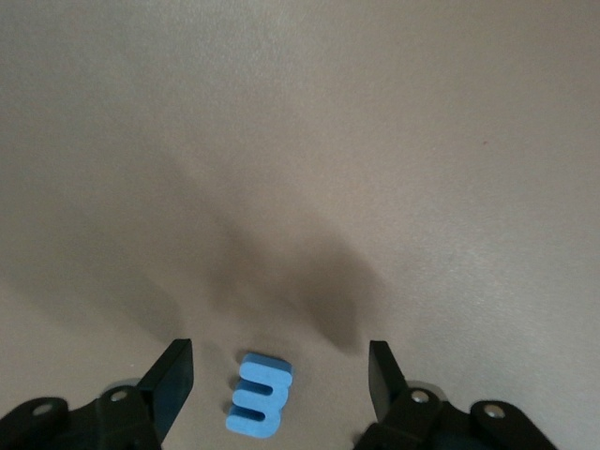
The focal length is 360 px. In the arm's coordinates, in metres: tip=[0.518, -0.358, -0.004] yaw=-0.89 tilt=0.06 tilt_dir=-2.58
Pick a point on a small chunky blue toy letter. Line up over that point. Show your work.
Small chunky blue toy letter: at (263, 386)
Spot straight below the gripper: (280, 366)
Offset right in the picture ≈ -0.008 m
Offset up in the picture ≈ -0.012 m
Picture right, in the arm's axes = (cos(yaw), sin(yaw)) = (cos(-0.89), sin(-0.89)) = (0.629, -0.777)
Picture up, in the arm's axes = (-sin(yaw), cos(yaw)) = (0.777, 0.629)
Move = offset right × picture right + offset up × picture up = -0.008 × (0.629, -0.777) + (-0.012) × (0.777, 0.629) = (-0.014, -0.001) m
Target = tip + move = (0.518, -0.358) + (-0.014, -0.001) = (0.504, -0.359) m
Distance to move = √((-0.014)² + (-0.001)²) = 0.014 m
Lined up before moving (within 0.02 m)? 0.014 < 0.02, so yes
